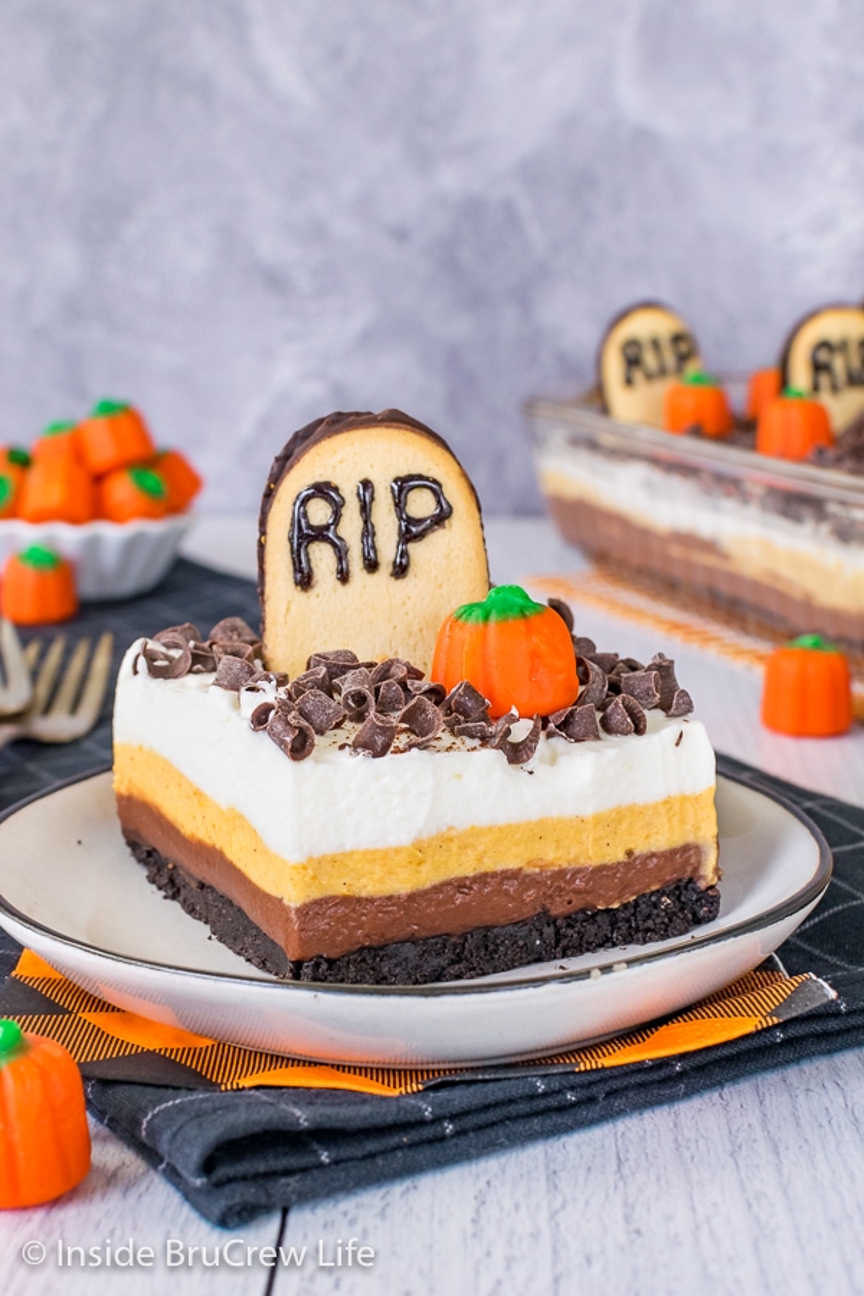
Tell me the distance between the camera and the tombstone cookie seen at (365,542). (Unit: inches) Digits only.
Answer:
16.7
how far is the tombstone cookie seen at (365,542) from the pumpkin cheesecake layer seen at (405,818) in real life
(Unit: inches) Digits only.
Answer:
2.5
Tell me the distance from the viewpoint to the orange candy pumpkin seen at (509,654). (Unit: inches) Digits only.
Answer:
15.5
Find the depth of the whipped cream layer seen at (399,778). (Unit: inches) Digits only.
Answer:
14.9
